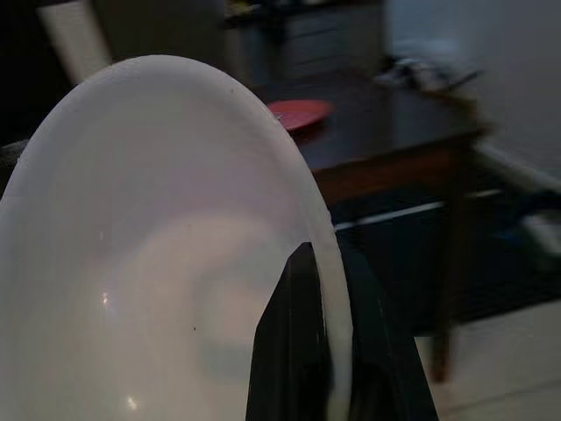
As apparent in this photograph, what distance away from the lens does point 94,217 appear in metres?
0.133

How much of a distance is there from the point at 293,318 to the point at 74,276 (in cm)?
10.5

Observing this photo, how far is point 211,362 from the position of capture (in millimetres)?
123

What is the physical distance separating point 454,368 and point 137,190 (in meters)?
0.981

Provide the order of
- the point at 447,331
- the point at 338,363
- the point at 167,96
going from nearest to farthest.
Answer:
the point at 338,363 < the point at 167,96 < the point at 447,331

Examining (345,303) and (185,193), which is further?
(185,193)

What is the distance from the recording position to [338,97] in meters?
0.852

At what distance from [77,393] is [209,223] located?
3.02 inches

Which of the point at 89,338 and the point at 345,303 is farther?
the point at 89,338

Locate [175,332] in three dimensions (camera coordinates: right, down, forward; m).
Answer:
(-0.038, 0.046, 0.128)

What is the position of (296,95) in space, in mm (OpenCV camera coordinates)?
(42, -284, 908)

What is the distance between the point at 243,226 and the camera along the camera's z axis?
121 mm

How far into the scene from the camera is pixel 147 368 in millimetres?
127

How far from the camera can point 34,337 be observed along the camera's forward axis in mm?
126

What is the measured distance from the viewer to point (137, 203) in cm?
13.3

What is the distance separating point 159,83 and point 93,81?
0.80 inches

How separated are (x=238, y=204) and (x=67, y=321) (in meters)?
0.080

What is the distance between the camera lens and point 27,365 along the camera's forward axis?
4.82 inches

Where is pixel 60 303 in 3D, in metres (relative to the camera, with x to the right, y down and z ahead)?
(-0.082, 0.037, 0.132)

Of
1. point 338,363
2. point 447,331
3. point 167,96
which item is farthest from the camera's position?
point 447,331

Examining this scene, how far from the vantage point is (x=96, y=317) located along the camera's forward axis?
13.5cm

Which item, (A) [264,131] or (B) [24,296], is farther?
(B) [24,296]

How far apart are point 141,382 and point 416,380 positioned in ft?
0.339
